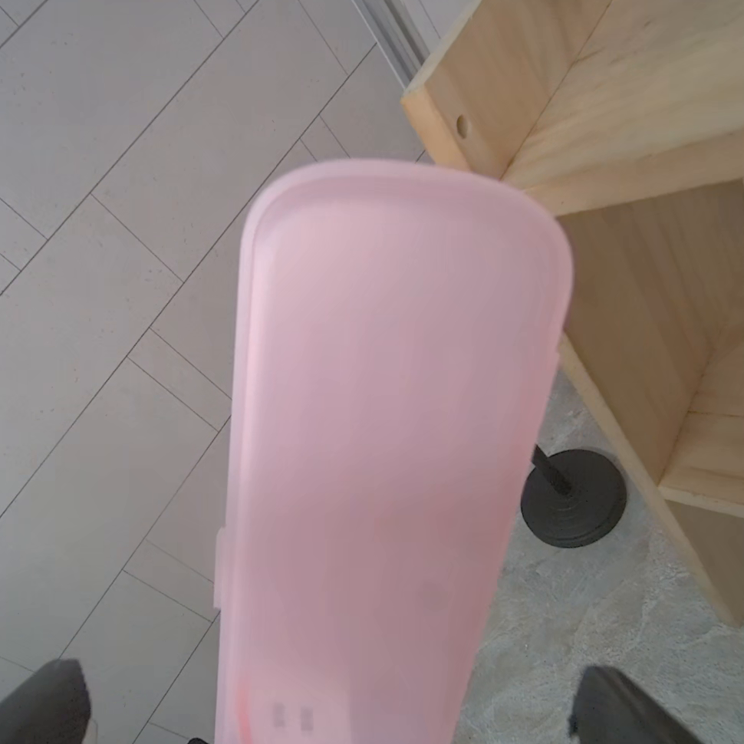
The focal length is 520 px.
Left of the end effector or right of it, where's the pink pencil case @ (403, 282)?
right
In the wrist cam, what up/down offset separates the end effector's pointing axis from the pink pencil case @ (403, 282)? A rough figure will do.
2 in up
Report the distance the pink pencil case @ (403, 282) lies ahead of the fingertips along the gripper's heading. A rough figure will do.
2 in
